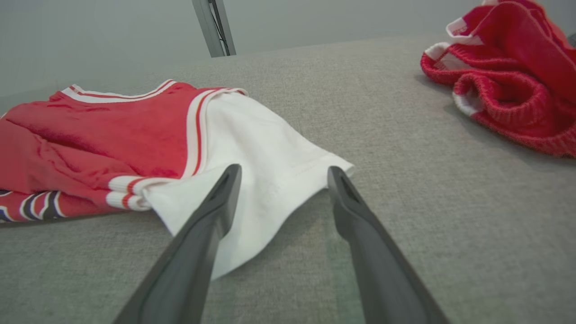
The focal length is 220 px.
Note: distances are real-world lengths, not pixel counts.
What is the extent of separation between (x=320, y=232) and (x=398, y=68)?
0.650 ft

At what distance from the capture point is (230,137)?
147 millimetres

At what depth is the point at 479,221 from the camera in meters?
0.112

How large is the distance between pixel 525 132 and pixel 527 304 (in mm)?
101

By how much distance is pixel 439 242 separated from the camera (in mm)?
107

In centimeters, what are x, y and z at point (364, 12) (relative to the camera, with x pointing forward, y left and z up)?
(54.1, -19.5, 36.6)

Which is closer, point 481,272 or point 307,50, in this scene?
point 481,272

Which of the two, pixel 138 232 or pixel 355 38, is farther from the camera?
pixel 355 38

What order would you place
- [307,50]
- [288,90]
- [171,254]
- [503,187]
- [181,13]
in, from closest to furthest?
[171,254]
[503,187]
[288,90]
[307,50]
[181,13]

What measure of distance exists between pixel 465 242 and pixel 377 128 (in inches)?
3.51

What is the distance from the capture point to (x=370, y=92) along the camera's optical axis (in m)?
0.199

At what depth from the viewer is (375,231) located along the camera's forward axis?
0.238 feet

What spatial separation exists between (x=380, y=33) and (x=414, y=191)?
0.591m

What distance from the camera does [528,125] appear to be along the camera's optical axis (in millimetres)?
127

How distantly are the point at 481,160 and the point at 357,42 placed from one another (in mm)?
232

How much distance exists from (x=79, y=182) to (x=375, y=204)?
0.173 metres

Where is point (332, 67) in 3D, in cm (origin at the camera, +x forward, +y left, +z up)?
(24.2, -5.0, 10.1)

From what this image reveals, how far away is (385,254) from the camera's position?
0.065 meters

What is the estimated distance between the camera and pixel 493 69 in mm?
157

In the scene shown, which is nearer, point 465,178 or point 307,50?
point 465,178

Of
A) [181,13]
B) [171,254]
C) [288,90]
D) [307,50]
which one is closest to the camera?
[171,254]

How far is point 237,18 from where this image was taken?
1.788ft

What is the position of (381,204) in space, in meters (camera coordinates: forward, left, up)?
(0.122, -0.053, -0.025)
